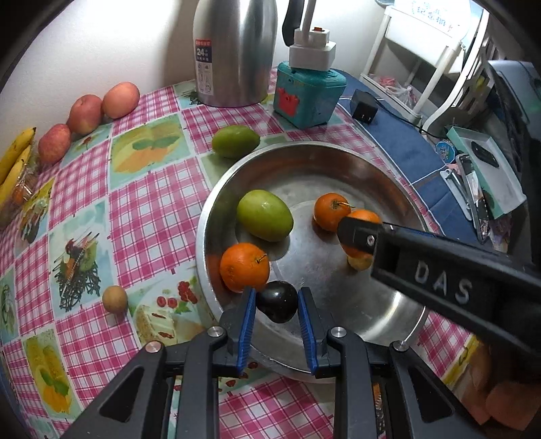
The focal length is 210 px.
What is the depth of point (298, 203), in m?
0.218
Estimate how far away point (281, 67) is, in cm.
20.6
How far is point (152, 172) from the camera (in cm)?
21.0
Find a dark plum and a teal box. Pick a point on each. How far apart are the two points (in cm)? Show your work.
Dark plum: at (277, 302), depth ≈ 11.1 cm
Teal box: at (309, 96), depth ≈ 21.6 cm
Difference across the image ≈ 21.9 cm
Depth difference = 21.6 − 11.1 = 10.5 cm
Straight-line distance = √(difference across the image² + depth difference²) = √(21.9² + 10.5²) = 24.3 cm
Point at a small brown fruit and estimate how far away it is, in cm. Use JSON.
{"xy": [115, 299], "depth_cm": 13.5}
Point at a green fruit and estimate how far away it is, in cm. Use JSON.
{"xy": [264, 215], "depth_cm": 16.8}
